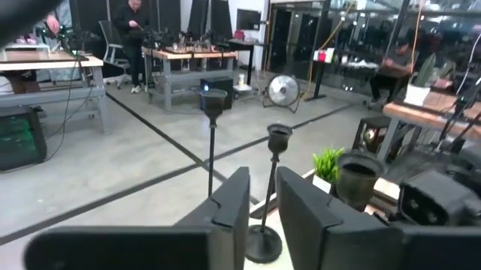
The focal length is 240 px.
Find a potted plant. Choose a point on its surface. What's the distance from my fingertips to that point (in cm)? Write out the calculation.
Where the fingertips would meet: pixel (264, 179), depth ≈ 11.0 cm
Potted plant: pixel (418, 85), depth ≈ 175.5 cm
Forward = object depth - fingertip depth = 175.5 - 11.0 = 164.5 cm
Right of the fingertips ≈ 127.3 cm
Down from the fingertips ≈ -39.4 cm
Total distance = sqrt(forward^2 + right^2 + down^2) = sqrt(164.5^2 + 127.3^2 + (-39.4)^2) = 211.7 cm
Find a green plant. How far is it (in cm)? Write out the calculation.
Location: (326, 169)
Opposite edges: (323, 179), (328, 148)
Size in pixels = sqrt((328 - 323)^2 + (179 - 148)^2) = 31 px
Real size ≈ 9.2 cm
Distance = focal length * real size / size in pixels = 240 * 9.2 / 31 = 71.2 cm
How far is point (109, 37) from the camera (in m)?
3.68
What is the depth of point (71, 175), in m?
2.03
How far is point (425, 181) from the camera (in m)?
0.23
